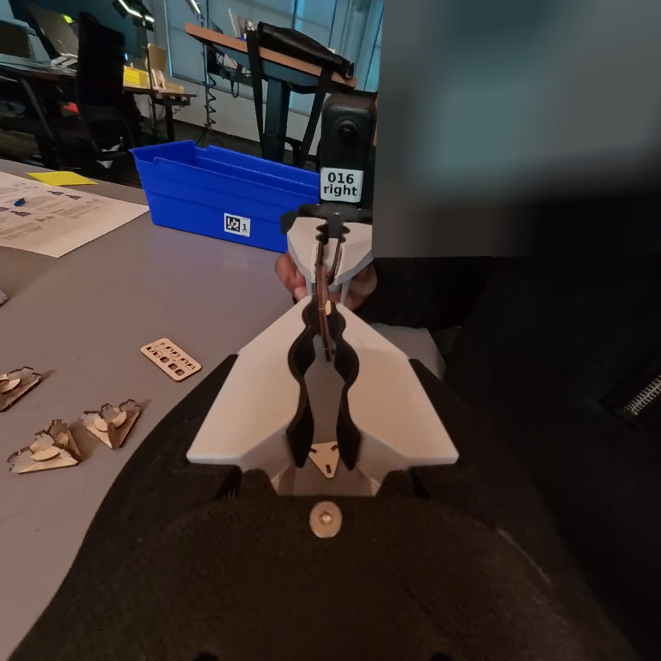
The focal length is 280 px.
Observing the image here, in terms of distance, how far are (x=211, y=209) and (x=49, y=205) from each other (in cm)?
23.7

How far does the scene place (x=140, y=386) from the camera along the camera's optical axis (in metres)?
0.220

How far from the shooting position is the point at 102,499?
0.159 metres

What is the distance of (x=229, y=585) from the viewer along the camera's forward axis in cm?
4.3

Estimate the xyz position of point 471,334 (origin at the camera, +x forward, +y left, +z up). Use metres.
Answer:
(0.285, -0.144, -0.004)

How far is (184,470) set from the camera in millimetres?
62

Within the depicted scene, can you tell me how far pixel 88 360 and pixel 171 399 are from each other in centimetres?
8.0

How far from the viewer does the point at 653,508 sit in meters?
0.147

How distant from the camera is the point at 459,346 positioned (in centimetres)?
29.8

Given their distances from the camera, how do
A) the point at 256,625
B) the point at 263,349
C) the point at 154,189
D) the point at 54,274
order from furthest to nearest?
the point at 154,189 > the point at 54,274 > the point at 263,349 > the point at 256,625

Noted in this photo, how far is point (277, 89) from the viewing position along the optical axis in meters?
1.345

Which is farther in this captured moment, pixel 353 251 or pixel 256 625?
pixel 353 251

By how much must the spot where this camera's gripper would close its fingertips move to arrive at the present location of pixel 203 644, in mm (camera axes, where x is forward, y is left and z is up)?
(-115, 17, -57)

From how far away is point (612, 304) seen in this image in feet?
0.602

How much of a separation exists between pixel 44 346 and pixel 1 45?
7.600 m

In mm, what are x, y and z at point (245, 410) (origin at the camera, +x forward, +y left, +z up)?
(75, 23, -22)

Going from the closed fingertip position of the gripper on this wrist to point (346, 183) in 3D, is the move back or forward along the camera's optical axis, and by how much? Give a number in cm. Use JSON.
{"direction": "forward", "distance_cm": 10.6}

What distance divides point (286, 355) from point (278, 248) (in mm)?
406

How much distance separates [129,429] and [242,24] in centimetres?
267.5

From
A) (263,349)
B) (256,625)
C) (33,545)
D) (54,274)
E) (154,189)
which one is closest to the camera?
(256,625)

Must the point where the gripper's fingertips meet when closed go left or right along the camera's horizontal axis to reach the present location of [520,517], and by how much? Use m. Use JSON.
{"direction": "right", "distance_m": 0.037}

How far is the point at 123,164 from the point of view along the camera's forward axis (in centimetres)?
228.8

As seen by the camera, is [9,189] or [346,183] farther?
[9,189]

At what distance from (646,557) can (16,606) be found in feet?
1.004

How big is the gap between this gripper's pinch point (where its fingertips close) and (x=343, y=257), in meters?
0.030

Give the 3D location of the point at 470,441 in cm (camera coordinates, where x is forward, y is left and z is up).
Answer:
(6.8, -3.4, -2.7)

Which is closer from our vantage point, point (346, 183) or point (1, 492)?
point (1, 492)
